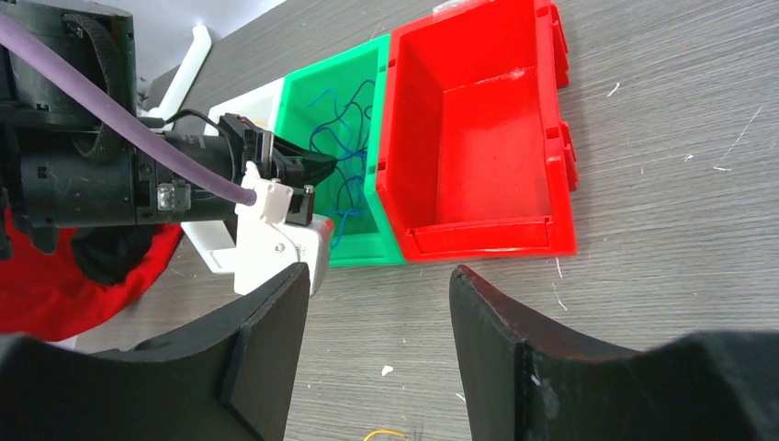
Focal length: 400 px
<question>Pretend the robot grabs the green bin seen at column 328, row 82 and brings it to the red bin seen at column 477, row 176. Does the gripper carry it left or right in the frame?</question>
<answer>right</answer>
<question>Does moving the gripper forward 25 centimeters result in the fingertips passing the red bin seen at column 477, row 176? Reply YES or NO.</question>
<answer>YES</answer>
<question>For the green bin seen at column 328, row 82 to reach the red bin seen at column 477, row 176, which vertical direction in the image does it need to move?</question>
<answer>down</answer>
